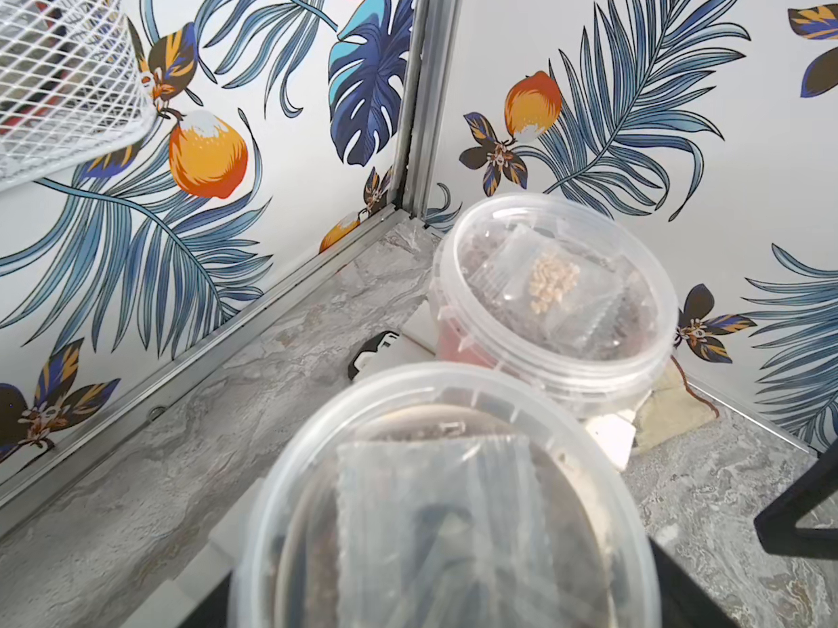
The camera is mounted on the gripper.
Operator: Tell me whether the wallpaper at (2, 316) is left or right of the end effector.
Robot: Left, no doubt.
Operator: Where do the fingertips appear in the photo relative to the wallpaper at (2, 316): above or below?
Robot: In the photo, the fingertips are below the wallpaper at (2, 316).
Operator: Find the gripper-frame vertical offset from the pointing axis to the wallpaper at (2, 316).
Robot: It's 6.3 cm down.
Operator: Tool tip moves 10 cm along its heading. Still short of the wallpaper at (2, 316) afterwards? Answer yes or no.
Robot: yes
